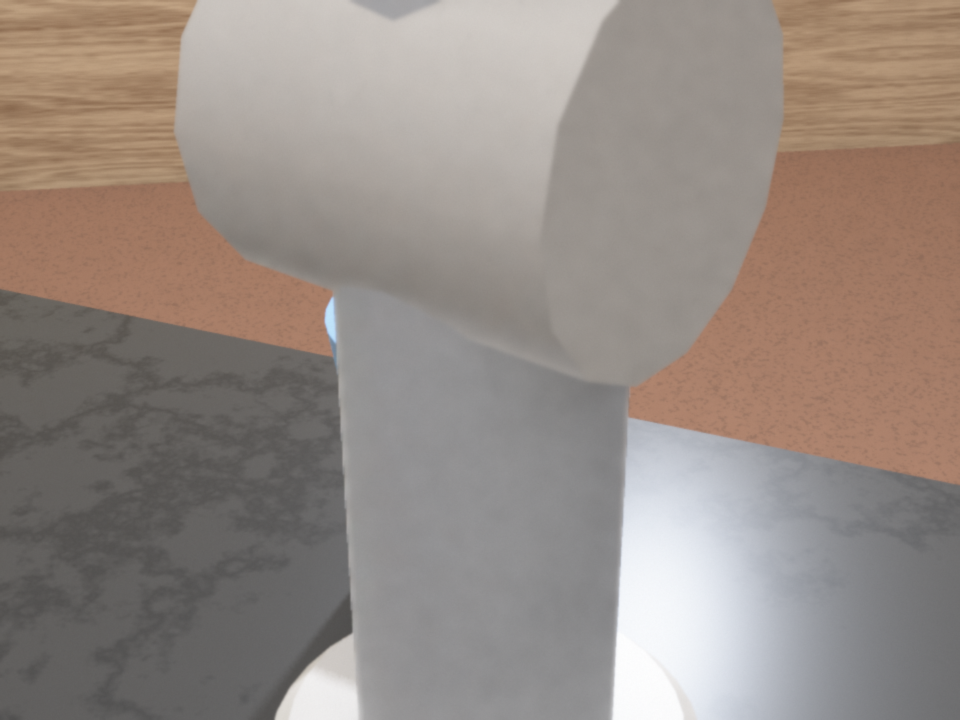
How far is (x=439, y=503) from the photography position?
23.6 cm

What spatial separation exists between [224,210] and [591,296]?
0.067 metres

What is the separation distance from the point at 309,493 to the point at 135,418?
79 mm

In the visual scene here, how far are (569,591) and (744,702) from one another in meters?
0.117

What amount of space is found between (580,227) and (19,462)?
304 millimetres

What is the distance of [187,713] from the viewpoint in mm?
343

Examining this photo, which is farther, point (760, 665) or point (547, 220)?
point (760, 665)

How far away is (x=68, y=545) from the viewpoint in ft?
1.333

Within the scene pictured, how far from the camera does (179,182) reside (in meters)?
3.190

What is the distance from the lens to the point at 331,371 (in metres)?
0.501

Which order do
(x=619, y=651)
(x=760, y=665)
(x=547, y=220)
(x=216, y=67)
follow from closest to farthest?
(x=547, y=220) → (x=216, y=67) → (x=619, y=651) → (x=760, y=665)

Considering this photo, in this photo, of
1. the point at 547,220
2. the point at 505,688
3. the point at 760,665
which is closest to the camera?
the point at 547,220

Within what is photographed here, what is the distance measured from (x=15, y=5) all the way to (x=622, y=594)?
2.894 meters

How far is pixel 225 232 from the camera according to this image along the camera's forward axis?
24.0 centimetres

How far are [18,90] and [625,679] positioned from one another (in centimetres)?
300.8

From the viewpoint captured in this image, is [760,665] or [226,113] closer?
[226,113]

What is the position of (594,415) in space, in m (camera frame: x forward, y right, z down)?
(0.236, 0.019, 0.009)

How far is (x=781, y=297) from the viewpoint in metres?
2.625

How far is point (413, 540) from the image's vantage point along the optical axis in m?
0.242

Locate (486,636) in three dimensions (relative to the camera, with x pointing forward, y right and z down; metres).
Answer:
(0.248, 0.001, 0.049)

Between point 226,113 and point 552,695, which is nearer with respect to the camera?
point 226,113

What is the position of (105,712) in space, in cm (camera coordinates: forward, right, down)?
(34.4, -9.2, 8.6)

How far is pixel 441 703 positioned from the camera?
0.842 feet
